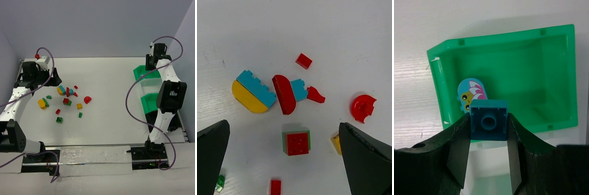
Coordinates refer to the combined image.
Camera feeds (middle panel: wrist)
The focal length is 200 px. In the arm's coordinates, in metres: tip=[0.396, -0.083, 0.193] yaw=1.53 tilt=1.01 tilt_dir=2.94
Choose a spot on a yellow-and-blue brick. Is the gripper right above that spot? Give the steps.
Yellow-and-blue brick: pixel (252, 91)
Going straight down, the gripper lands at: (260, 123)
Error right in the image ~ -0.016 m
Error up in the image ~ 0.046 m
Image right, in the arm's axes = (cos(yaw), sin(yaw)) = (cos(1.53), sin(1.53)) = (0.041, 0.999)
Image up, in the arm's axes = (-sin(yaw), cos(yaw)) = (-0.999, 0.041)
Move = error right * image right + error up * image up = -0.016 * (0.041, 0.999) + 0.046 * (-0.999, 0.041) = (-0.047, -0.014) m
Goal = tip + move = (0.396, -0.083) + (-0.047, -0.014) = (0.349, -0.097) m
Length of the move = sqrt((-0.047)**2 + (-0.014)**2) = 0.049 m
Lined up (within 0.02 m)? 0.049 >= 0.02, so no
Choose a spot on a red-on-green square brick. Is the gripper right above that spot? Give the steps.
Red-on-green square brick: pixel (296, 142)
Going straight down, the gripper lands at: (260, 123)
Error right in the image ~ 0.051 m
Error up in the image ~ -0.027 m
Image right, in the arm's axes = (cos(yaw), sin(yaw)) = (cos(1.53), sin(1.53)) = (0.041, 0.999)
Image up, in the arm's axes = (-sin(yaw), cos(yaw)) = (-0.999, 0.041)
Move = error right * image right + error up * image up = 0.051 * (0.041, 0.999) + (-0.027) * (-0.999, 0.041) = (0.029, 0.050) m
Goal = tip + move = (0.396, -0.083) + (0.029, 0.050) = (0.425, -0.033) m
Length of the move = sqrt(0.029**2 + 0.050**2) = 0.058 m
Lined up (within 0.02 m)? 0.058 >= 0.02, so no
